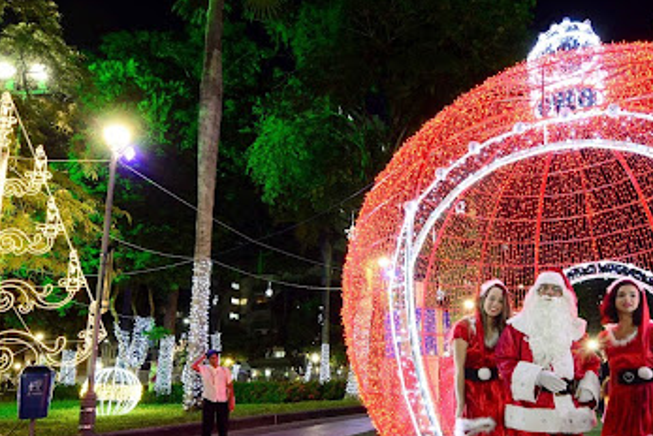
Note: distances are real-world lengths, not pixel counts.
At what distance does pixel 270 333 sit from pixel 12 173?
23.9 meters

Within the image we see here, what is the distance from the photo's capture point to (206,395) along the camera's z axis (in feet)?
25.3

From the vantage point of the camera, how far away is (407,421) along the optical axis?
450 centimetres

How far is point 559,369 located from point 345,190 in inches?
538

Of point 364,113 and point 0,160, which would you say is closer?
point 0,160

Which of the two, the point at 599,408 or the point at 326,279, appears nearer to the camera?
the point at 599,408

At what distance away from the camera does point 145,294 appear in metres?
30.2

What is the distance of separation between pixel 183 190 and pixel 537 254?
1865 cm

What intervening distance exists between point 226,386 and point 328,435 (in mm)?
3955

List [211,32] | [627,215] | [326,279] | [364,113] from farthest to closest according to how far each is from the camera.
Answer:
1. [326,279]
2. [364,113]
3. [211,32]
4. [627,215]

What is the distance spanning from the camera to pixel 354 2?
1620 centimetres

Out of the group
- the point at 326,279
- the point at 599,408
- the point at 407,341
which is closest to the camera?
the point at 599,408

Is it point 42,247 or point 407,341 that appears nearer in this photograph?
point 407,341

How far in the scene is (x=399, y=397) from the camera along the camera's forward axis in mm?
4540

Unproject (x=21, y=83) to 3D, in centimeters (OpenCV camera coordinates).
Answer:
(-673, -290, 1413)

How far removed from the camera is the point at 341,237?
75.0ft

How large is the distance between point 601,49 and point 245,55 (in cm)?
1942

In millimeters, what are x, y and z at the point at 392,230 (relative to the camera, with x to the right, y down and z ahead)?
(615, 124, 4948)

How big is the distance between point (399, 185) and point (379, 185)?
0.37 m

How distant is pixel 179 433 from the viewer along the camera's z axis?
1014cm

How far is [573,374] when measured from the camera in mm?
3062

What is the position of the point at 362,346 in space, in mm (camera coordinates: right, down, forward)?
(352, 1220, 5069)

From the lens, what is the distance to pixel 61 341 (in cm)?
938
